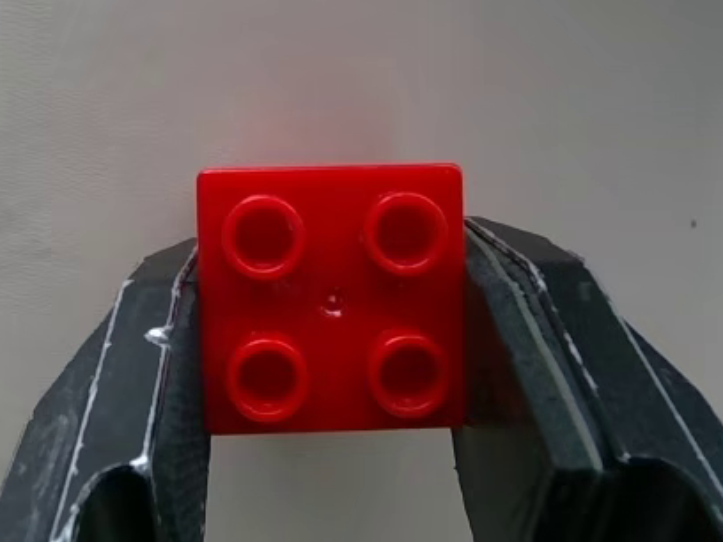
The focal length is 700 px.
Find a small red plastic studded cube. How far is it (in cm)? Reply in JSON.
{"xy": [332, 266], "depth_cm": 8.3}
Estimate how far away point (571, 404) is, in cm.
6.2
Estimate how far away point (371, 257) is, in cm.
8.0
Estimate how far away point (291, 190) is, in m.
0.084
